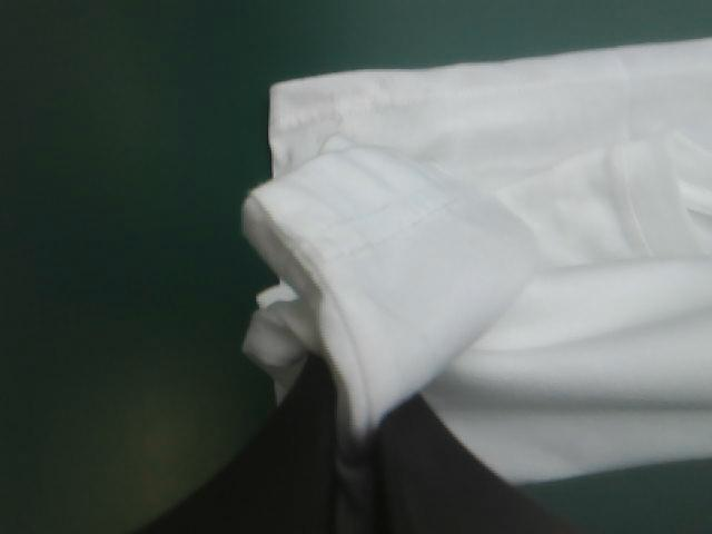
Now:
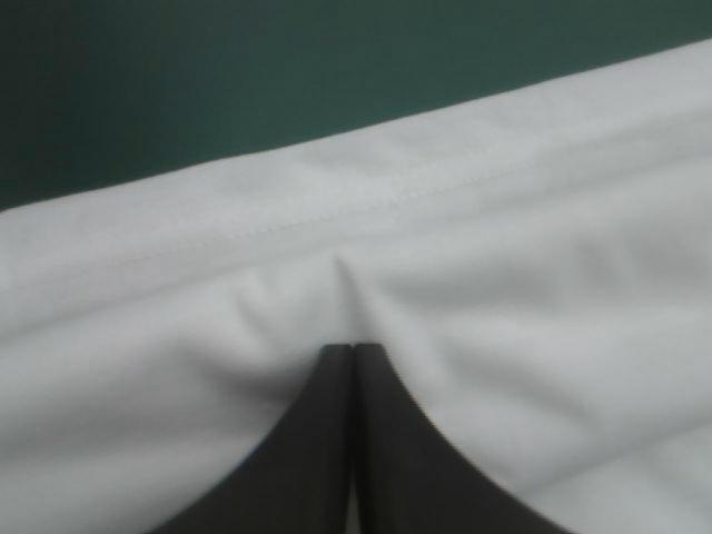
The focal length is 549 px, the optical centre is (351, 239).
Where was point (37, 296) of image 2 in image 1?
[647, 110]
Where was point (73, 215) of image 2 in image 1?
[664, 78]
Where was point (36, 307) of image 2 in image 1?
[647, 114]
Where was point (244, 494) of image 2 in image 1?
on the gripper
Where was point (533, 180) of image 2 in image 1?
out of view
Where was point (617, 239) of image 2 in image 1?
out of view
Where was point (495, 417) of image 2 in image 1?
out of view
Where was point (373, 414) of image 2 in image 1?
on the gripper
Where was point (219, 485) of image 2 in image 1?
on the gripper
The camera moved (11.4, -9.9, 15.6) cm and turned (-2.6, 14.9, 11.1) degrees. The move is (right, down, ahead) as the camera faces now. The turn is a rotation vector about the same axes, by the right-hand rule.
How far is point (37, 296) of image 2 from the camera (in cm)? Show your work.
Same point in image 1: (647, 110)
Lens distortion: small
With the camera's turn undone = (647, 110) rotated by (2.6, -14.9, -11.1) degrees = (456, 59)
Disparity in x = 456 - 37 = 419 px
Pixels from centre = 456 - 351 = 105 px
Depth = (focal length · move right - pixels from centre · move ahead) / disparity = (549 · 11.4 - 105 · 15.6) / 419 = (6258.6 - 1638) / 419 = 4620.6 / 419 = 11.0 cm
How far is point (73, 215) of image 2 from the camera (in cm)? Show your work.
Same point in image 1: (664, 78)
Lens distortion: small
With the camera's turn undone = (664, 78) rotated by (2.6, -14.9, -11.1) degrees = (465, 28)
Disparity in x = 465 - 73 = 392 px
Pixels from centre = 465 - 351 = 114 px
Depth = (focal length · move right - pixels from centre · move ahead) / disparity = (549 · 11.4 - 114 · 15.6) / 392 = (6258.6 - 1778.4) / 392 = 4480.2 / 392 = 11.4 cm
